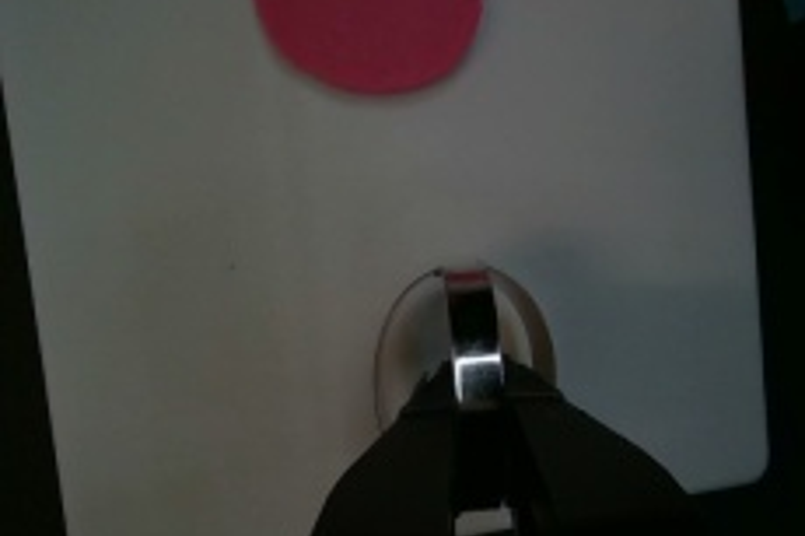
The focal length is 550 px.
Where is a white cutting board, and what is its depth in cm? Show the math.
Pixel: (222, 239)
Edge pixels: (28, 241), (748, 193)
Apparent span = sqrt((748 - 28)^2 + (241 - 193)^2) = 722 px
True span: about 25.0 cm
Depth = focal length * true span / apparent span = 550 * 25.0 / 722 = 19.0 cm
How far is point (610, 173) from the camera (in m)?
0.19
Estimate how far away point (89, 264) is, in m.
0.18
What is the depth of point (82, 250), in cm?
18.2
